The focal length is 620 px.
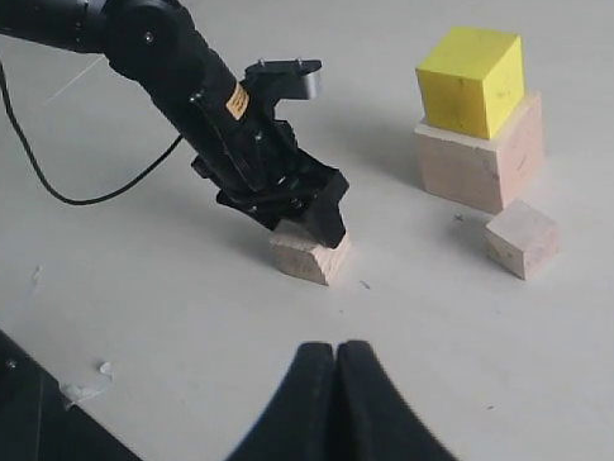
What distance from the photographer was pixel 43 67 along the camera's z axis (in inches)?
40.84

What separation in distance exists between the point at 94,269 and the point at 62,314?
2.24 inches

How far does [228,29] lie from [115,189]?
0.33 meters

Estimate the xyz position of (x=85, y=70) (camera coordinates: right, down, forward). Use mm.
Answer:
(-345, -251, 987)

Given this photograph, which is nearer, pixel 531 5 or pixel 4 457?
pixel 4 457

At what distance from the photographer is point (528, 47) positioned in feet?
2.26

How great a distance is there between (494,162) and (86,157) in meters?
0.54

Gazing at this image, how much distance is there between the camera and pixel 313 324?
539 mm

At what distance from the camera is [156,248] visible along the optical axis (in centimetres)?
66.5

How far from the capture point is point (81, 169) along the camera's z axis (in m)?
0.81

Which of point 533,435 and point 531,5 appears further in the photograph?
point 531,5

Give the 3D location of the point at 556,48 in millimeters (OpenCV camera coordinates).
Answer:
(272, -198, 671)

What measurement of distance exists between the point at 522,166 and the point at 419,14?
1.127 feet

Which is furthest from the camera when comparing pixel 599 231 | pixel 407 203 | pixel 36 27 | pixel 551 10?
pixel 551 10

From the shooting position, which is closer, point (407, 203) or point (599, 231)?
point (599, 231)

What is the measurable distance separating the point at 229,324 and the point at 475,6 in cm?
50.2

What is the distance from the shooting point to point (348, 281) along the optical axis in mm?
557

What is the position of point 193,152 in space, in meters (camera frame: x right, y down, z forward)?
(-0.137, -0.094, 0.756)

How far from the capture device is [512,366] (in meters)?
0.46

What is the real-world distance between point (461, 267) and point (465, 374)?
0.323 feet

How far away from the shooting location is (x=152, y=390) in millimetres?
549

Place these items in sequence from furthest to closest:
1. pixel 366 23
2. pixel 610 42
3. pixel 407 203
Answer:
pixel 366 23 > pixel 610 42 > pixel 407 203

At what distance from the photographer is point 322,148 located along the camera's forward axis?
2.258 ft
